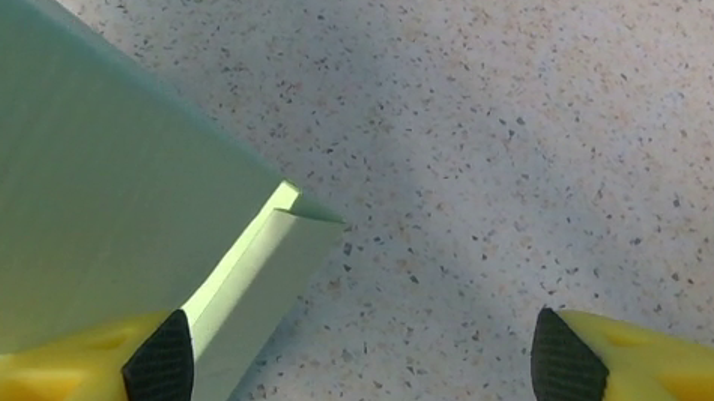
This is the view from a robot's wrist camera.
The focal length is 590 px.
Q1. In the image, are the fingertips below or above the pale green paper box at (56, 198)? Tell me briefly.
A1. In the image, the fingertips are below the pale green paper box at (56, 198).

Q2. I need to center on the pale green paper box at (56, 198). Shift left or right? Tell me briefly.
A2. Left, I think.

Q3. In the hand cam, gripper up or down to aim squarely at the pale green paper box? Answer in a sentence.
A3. Move the hand up.

